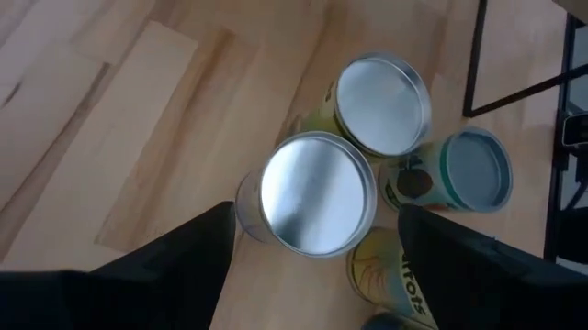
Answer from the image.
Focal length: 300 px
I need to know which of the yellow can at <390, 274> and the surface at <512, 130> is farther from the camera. surface at <512, 130>
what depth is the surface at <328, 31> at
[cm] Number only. 30
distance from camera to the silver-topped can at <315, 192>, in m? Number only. 0.16
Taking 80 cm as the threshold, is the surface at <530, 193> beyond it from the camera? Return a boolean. False
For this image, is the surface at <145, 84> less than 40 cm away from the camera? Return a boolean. True
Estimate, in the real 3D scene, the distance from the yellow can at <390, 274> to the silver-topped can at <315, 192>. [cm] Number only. 10
